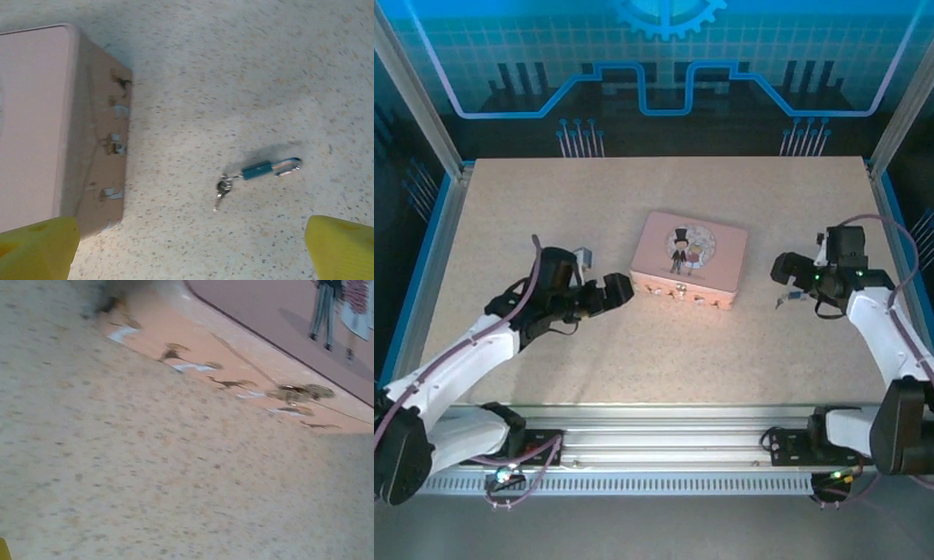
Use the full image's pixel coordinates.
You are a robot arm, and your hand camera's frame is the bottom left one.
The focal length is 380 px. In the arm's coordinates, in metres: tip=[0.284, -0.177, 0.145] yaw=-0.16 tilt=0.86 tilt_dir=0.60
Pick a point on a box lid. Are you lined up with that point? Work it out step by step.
Box lid: at (269, 293)
Spot straight below the gripper: (33, 500)
Offset right in the picture: about 0.084 m
Offset up in the picture: about 0.104 m
Picture right, in the arm's axes = (cos(yaw), sin(yaw)) = (cos(-0.16), sin(-0.16)) = (0.987, -0.159)
Picture up, in the arm's axes = (-sin(yaw), cos(yaw)) = (0.159, 0.987)
Move = offset right * picture right + offset up * picture up = 0.084 * (0.987, -0.159) + 0.104 * (0.159, 0.987) = (0.099, 0.089) m
Goal = tip + move = (0.284, -0.177) + (0.099, 0.089) = (0.383, -0.088) m
Distance to move = sqrt(0.099^2 + 0.089^2) = 0.133 m
Lined up (within 0.02 m)? 0.133 >= 0.02, so no
